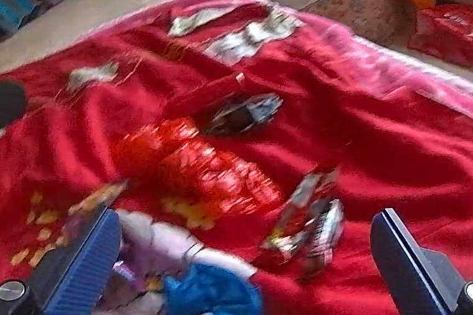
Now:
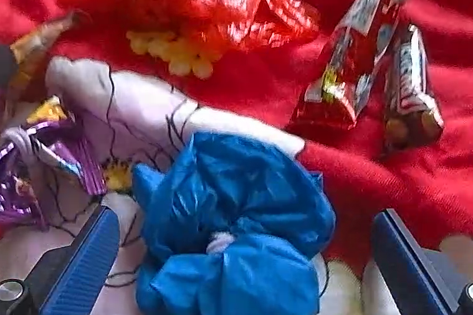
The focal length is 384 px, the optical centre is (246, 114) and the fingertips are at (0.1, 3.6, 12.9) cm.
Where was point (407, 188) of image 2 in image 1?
[308, 296]
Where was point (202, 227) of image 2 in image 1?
[196, 310]
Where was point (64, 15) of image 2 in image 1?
[120, 179]
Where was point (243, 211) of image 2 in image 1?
[217, 302]
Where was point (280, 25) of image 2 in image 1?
[255, 199]
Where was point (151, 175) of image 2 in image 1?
[172, 282]
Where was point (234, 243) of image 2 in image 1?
out of view
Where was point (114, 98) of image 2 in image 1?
[154, 238]
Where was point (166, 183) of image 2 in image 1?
[179, 287]
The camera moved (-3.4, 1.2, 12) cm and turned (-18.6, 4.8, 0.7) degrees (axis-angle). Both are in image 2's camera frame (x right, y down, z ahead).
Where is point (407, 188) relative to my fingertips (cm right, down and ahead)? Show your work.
Match in image 1: (308, 296)
Lens distortion: large, but it has little effect on this depth
Without the rotation = (308, 296) rotated by (18.6, -4.8, -0.7) degrees = (272, 158)
Shift in x = 272 - 407 = -135 px
Pixels from centre = 272 - 246 = 26 px
Depth = (focal length × move right - pixels from centre × move ahead) / shift = (384 × (-3.4) - 26 × 12) / (-135) = (-1305.6 - 312) / (-135) = -1617.6 / (-135) = 12.0 cm
Right of the camera ≈ 5.5 cm
Down from the camera ≈ 2.5 cm
From the fingertips = (right, down, depth) - fingertips = (5.5, 2.5, 12.0) - (0.1, 3.6, 12.9) = (5.4, -1.1, -0.9) cm
Between the fingers? no
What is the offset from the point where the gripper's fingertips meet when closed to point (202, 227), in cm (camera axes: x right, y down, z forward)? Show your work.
Match in image 1: (196, 310)
Lens distortion: too large to triangulate
Estimated depth ≈ 11.5 cm
Right of the camera = (x - centre x) × depth / focal length = (202 - 246) × 11.5 / 384 = -1.3 cm
Down from the camera = (y - centre y) × depth / focal length = (227 - 114) × 11.5 / 384 = 3.4 cm
From the fingertips = (right, down, depth) - fingertips = (-1.3, 3.4, 11.5) - (0.1, 3.6, 12.9) = (-1.4, -0.2, -1.4) cm
Between the fingers? yes
